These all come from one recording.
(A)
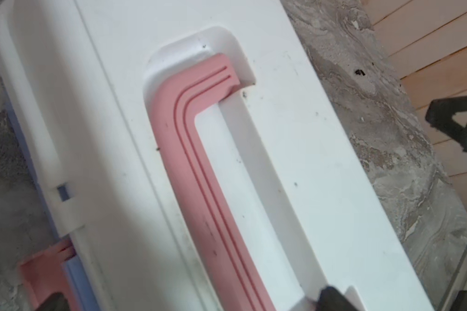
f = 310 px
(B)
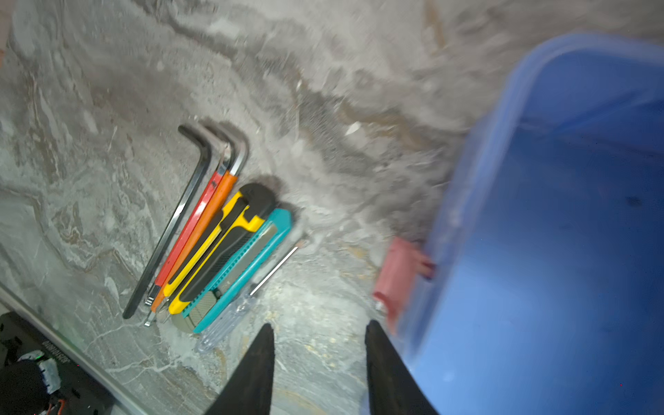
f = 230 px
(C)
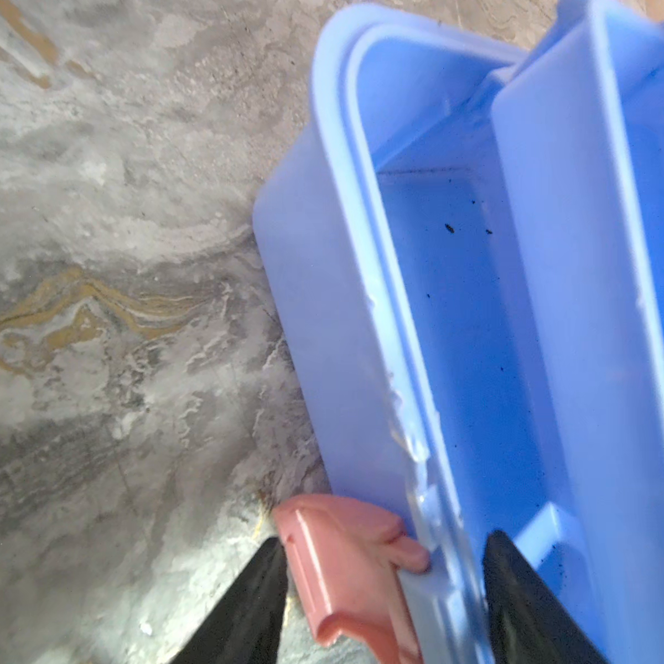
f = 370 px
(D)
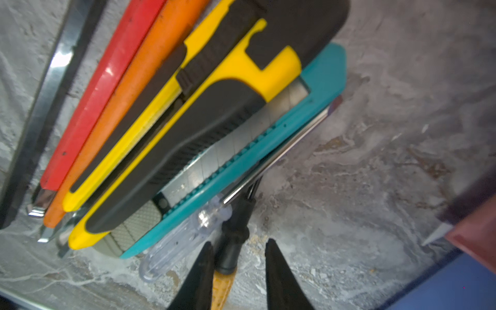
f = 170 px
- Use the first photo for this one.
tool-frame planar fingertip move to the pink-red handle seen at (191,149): right 0.0 cm, up 2.8 cm
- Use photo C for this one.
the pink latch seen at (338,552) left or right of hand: left
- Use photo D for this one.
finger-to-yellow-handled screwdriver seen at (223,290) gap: 2.1 cm
